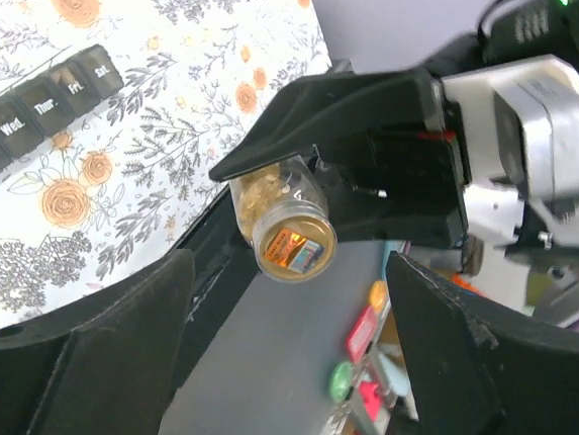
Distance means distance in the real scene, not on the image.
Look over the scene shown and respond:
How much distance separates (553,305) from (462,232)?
2.444ft

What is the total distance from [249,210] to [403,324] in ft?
0.35

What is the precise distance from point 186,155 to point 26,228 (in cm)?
17.4

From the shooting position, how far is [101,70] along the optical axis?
327 millimetres

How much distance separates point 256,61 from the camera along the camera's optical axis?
517 mm

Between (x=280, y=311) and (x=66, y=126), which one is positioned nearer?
(x=66, y=126)

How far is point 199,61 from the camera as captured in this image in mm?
441

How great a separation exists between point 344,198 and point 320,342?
1.680 ft

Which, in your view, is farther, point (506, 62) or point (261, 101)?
point (261, 101)

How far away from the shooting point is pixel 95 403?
77mm

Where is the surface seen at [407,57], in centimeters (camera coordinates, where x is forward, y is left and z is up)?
(65.8, -19.9, 27.0)

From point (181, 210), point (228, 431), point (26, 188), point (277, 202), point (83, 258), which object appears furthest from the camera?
point (228, 431)

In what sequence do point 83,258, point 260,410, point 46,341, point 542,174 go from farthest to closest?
1. point 260,410
2. point 83,258
3. point 542,174
4. point 46,341

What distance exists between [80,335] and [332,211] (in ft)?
0.63

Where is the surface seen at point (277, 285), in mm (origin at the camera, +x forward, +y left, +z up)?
(593, 18, -101)

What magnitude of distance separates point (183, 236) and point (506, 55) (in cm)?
34.6

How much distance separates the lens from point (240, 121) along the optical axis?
0.50m

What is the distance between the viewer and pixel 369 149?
0.23 meters

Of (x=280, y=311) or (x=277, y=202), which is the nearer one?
(x=277, y=202)

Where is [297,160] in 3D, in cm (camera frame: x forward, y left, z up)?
(23.1, -0.5, 3.3)

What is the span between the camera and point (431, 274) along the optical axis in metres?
0.12

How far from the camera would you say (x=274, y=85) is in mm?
553

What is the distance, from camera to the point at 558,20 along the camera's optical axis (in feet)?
0.65
